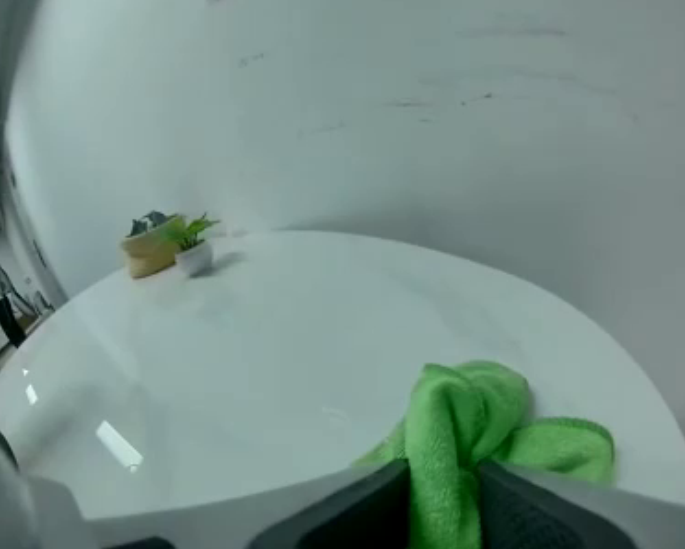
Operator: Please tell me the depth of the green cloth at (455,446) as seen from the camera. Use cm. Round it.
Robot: 9 centimeters
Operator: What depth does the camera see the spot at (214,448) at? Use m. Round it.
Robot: 0.16 meters
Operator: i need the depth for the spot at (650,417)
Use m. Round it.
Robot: 0.08 meters
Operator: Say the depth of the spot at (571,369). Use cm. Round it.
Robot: 13 centimeters
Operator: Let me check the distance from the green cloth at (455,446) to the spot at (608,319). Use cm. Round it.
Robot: 44 centimeters
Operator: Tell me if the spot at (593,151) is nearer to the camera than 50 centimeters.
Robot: yes
